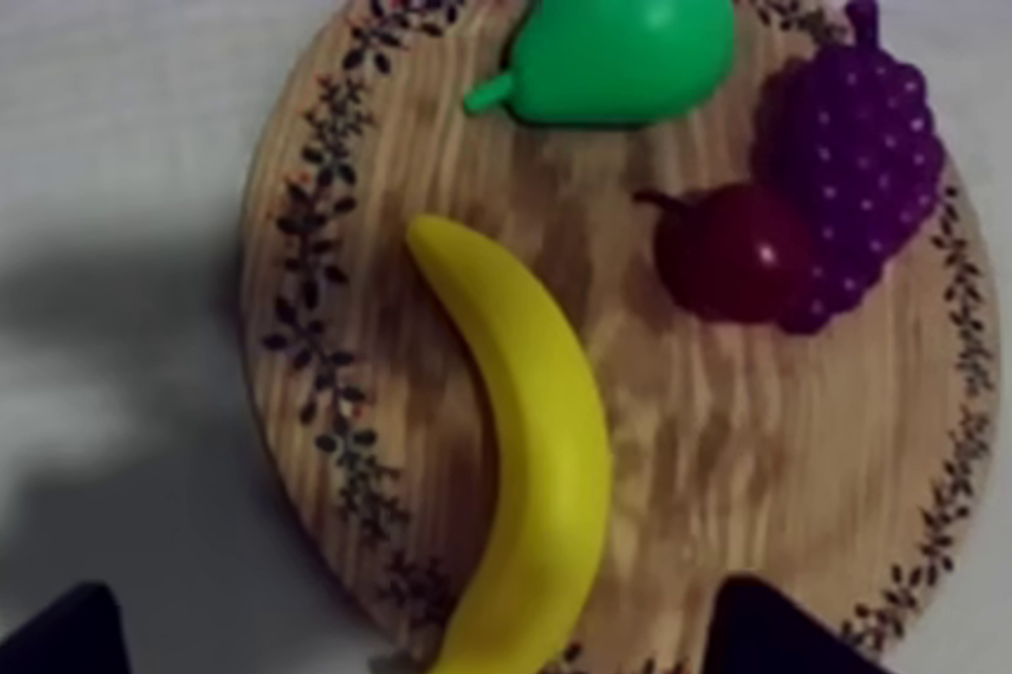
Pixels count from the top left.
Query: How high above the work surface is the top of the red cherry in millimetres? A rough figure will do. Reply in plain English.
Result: It reaches 46 mm.
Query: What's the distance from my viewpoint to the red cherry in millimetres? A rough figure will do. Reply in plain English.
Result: Depth: 272 mm.
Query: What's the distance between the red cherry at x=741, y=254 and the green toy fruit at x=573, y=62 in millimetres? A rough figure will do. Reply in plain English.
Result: 79 mm or so.
